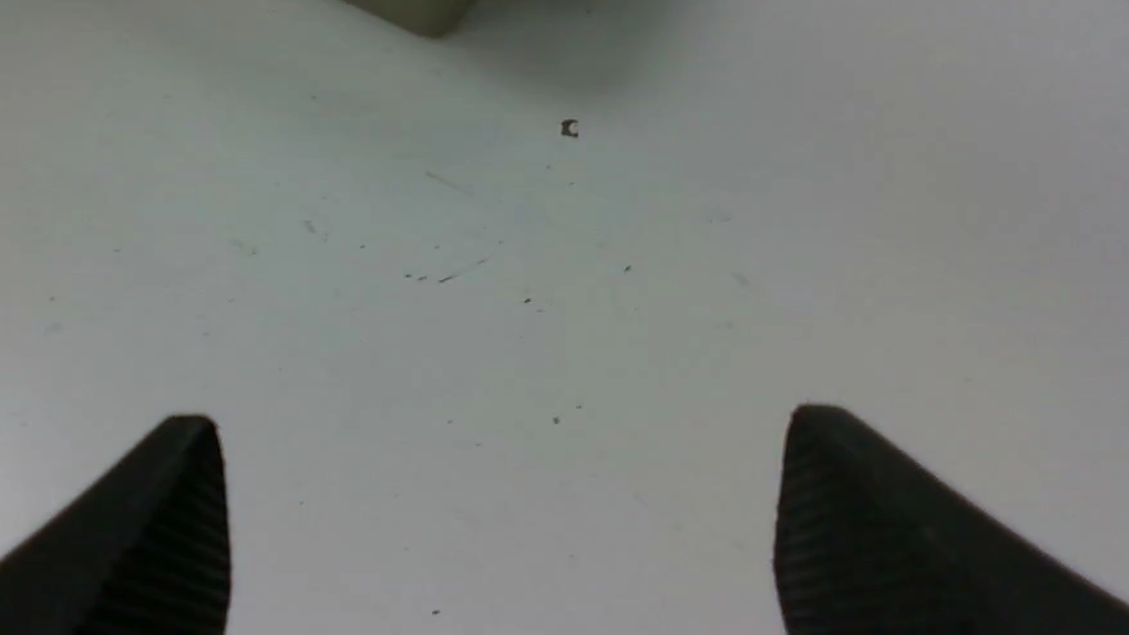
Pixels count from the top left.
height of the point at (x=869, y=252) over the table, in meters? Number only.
0.000
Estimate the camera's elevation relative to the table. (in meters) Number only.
0.457
